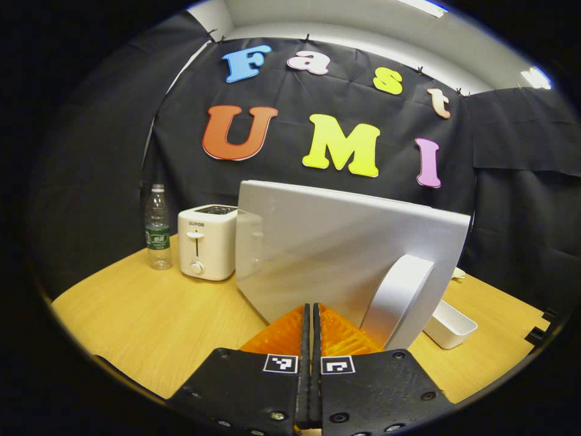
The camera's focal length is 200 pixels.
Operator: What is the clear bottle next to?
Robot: The clear bottle is next to the white toaster.
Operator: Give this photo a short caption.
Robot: Robot gripper facing a cluttered tabletop
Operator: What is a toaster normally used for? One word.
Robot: Toasting
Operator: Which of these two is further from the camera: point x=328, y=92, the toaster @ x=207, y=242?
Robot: point x=328, y=92
